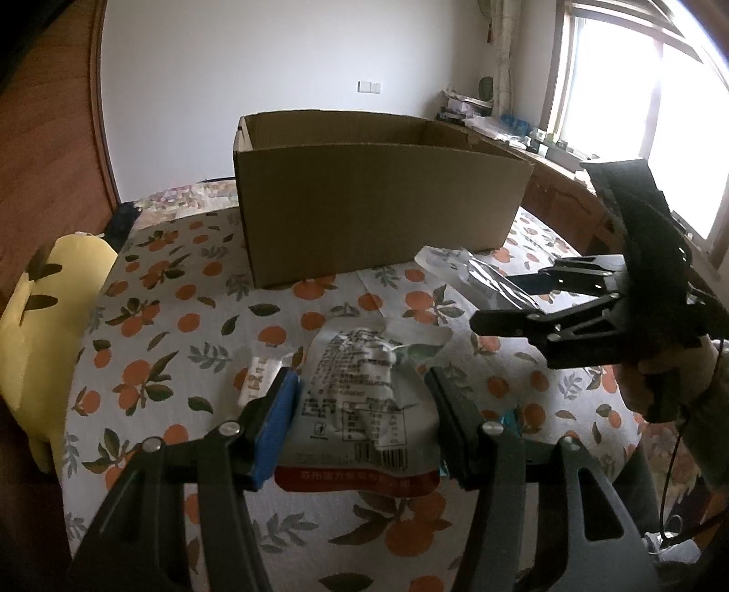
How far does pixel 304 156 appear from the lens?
16.8cm

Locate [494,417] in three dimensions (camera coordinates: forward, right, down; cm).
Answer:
(16.8, 9.3, 8.1)

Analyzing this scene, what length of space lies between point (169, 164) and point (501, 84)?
245.0 centimetres

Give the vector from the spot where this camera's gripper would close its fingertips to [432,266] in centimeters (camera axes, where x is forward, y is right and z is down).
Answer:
(6.2, 5.0, -6.0)

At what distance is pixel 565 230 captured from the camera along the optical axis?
1162 mm

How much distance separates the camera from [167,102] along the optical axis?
1120 mm

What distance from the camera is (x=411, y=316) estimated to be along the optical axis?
0.233 meters

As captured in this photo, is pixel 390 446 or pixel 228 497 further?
pixel 390 446

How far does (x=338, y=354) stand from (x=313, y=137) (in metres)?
0.367

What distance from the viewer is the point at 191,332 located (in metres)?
0.194

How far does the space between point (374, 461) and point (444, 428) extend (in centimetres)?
2.7

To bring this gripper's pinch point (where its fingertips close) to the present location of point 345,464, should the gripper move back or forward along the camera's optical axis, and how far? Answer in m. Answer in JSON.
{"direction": "back", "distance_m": 0.043}

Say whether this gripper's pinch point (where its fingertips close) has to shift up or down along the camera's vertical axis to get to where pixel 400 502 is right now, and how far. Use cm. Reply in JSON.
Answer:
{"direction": "down", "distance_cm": 7.7}

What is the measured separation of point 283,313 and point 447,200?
0.588 ft

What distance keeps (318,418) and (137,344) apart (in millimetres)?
190

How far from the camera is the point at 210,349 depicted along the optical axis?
186 millimetres

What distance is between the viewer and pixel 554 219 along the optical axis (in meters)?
1.208

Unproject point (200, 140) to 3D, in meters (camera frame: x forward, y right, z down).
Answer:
(1.429, -1.093, -1.093)

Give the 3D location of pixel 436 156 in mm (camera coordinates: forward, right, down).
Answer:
(203, 62, -120)

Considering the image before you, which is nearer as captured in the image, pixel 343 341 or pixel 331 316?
pixel 343 341

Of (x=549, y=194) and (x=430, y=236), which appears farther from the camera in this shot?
(x=549, y=194)

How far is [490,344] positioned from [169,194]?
124.7 centimetres

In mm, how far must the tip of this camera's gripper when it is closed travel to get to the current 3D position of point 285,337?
93

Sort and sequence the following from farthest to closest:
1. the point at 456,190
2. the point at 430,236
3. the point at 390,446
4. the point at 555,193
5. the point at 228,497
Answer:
the point at 555,193
the point at 430,236
the point at 456,190
the point at 390,446
the point at 228,497

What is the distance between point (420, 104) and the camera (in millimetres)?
1770

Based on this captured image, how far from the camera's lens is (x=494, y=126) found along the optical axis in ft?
4.889

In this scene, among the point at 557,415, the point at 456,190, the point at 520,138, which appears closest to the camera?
the point at 557,415
